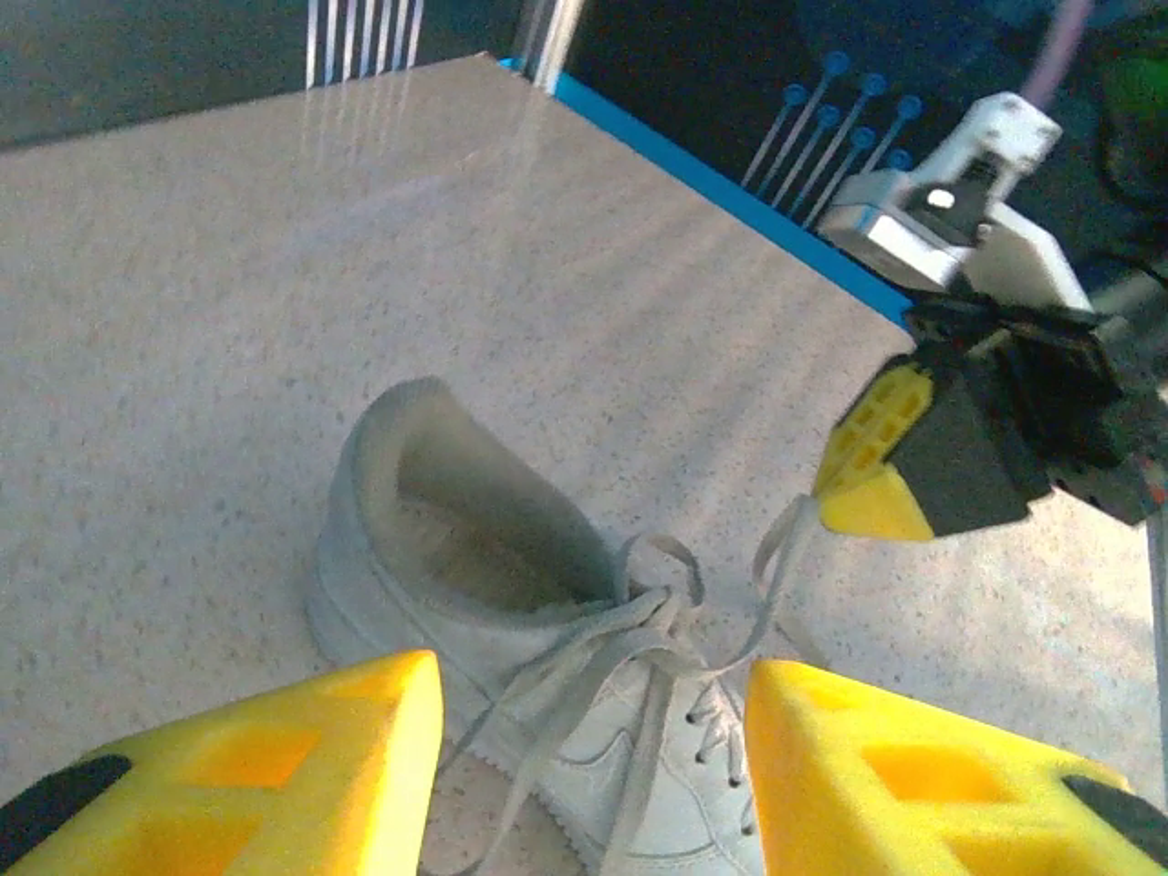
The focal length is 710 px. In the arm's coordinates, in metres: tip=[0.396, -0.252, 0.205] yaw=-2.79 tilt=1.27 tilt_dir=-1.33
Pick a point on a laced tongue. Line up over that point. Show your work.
Laced tongue: pixel (646, 628)
Spot straight below the gripper: below the picture
Offset right in the picture ≈ 0.045 m
Offset up in the picture ≈ 0.064 m
Picture right, in the arm's axes = (cos(yaw), sin(yaw)) = (cos(-2.79), sin(-2.79)) = (-0.939, -0.344)
Picture up, in the arm's axes = (-sin(yaw), cos(yaw)) = (0.344, -0.939)
Move = offset right × picture right + offset up × picture up = 0.045 × (-0.939, -0.344) + 0.064 × (0.344, -0.939) = (-0.020, -0.076) m
New position = tip + move = (0.396, -0.252) + (-0.020, -0.076) = (0.376, -0.328) m
Length of the move = √((-0.020)² + (-0.076)²) = 0.079 m
Lined up already (within 0.02 m)? 0.079 ≥ 0.02, so no
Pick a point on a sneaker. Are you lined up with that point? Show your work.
Sneaker: pixel (581, 688)
Spot straight below the gripper: below the picture
Offset right in the picture ≈ 0.030 m
Offset up in the picture ≈ 0.050 m
Picture right, in the arm's axes = (cos(yaw), sin(yaw)) = (cos(-2.79), sin(-2.79)) = (-0.939, -0.344)
Picture up, in the arm's axes = (-sin(yaw), cos(yaw)) = (0.344, -0.939)
Move = offset right × picture right + offset up × picture up = 0.030 × (-0.939, -0.344) + 0.050 × (0.344, -0.939) = (-0.011, -0.057) m
New position = tip + move = (0.396, -0.252) + (-0.011, -0.057) = (0.385, -0.309) m
Length of the move = √((-0.011)² + (-0.057)²) = 0.058 m
Lined up (within 0.02 m)? 0.058 ≥ 0.02, so no
